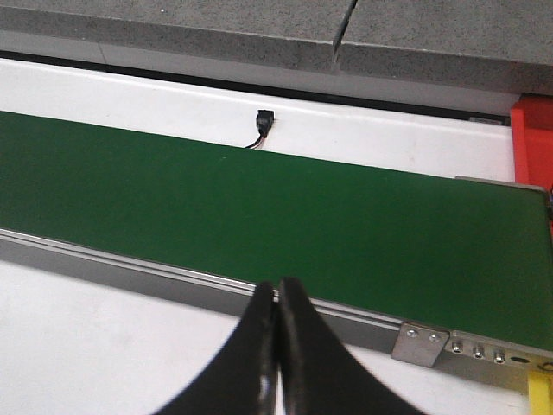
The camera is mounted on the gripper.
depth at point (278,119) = 57 cm
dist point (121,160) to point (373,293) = 28 cm
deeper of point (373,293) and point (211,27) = Point (211,27)
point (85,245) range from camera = 38 cm
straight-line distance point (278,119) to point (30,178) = 30 cm
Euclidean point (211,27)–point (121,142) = 20 cm
